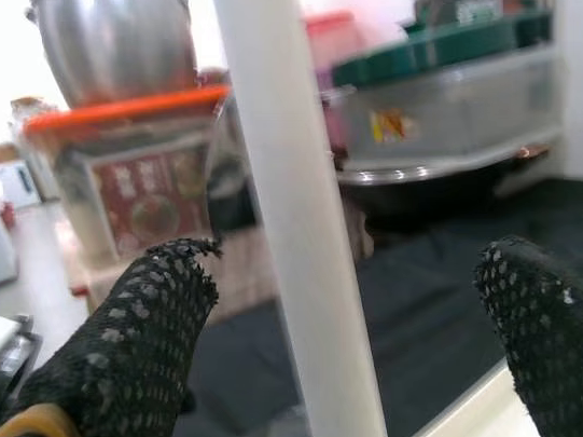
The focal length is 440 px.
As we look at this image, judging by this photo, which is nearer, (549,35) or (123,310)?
(123,310)

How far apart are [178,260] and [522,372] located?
0.070m

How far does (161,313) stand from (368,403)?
76mm

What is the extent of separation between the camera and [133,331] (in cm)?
6.7

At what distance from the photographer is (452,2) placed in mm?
729

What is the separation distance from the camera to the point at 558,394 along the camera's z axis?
7.0 centimetres

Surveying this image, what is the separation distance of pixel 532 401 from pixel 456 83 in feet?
1.936

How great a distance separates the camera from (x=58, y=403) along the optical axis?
5.9 cm

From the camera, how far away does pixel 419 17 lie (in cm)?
78.3

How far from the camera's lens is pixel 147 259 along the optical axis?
86 mm

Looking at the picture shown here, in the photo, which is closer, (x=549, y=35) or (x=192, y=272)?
(x=192, y=272)

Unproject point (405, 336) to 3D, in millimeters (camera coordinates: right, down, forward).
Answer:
(103, 106, 389)

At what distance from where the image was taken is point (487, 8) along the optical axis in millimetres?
681

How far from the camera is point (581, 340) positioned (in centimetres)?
6.6

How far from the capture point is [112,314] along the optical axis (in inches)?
2.73

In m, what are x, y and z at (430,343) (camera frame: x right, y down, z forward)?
(0.120, 0.108, 0.372)

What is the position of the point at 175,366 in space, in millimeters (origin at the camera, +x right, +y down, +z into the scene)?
(-20, 26, 76)

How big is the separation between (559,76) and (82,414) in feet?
2.448

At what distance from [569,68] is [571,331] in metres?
0.692

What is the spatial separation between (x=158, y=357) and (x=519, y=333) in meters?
0.066

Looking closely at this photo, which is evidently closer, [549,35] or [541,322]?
[541,322]
